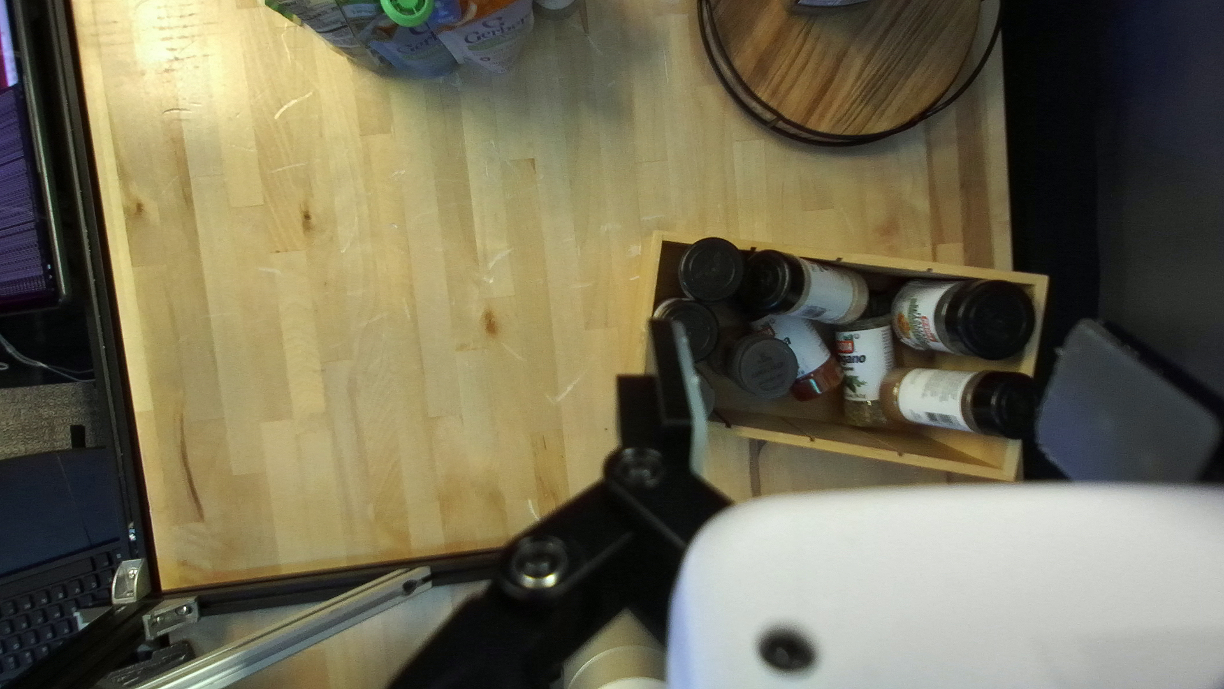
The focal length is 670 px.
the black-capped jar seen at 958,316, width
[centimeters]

5.2 centimeters

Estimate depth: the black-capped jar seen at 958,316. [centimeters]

45.5 centimeters

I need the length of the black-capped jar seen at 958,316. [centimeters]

10.0 centimeters

